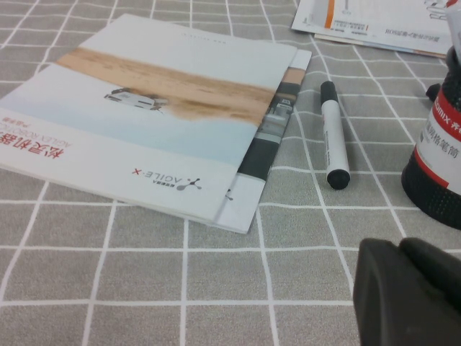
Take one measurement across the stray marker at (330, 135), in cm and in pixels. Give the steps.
True size ≈ 1.4 cm
Endpoints: (324, 136), (343, 134)
Size in pixels = √((343 − 324)² + (136 − 134)²) = 19 px
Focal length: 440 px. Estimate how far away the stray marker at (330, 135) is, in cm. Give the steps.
Depth = focal length × true size / size in pixels = 440 × 1.4 / 19 = 32.4 cm
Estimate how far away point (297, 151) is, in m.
0.341
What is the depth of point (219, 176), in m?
0.311
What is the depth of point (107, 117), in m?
0.367
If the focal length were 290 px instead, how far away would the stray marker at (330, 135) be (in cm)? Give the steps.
Depth = focal length × true size / size in pixels = 290 × 1.4 / 19 = 21.4 cm
